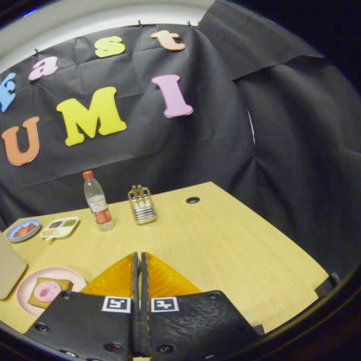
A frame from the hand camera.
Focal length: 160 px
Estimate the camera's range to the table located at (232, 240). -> Around 36.0 centimeters.
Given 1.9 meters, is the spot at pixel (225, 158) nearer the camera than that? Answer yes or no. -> Yes.
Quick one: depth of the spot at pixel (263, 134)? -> Around 76.8 centimeters.
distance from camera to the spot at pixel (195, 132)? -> Around 86.6 centimeters.
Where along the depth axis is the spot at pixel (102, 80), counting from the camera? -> Around 66.4 centimeters.
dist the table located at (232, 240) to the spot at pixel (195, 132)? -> Around 69.5 centimeters.
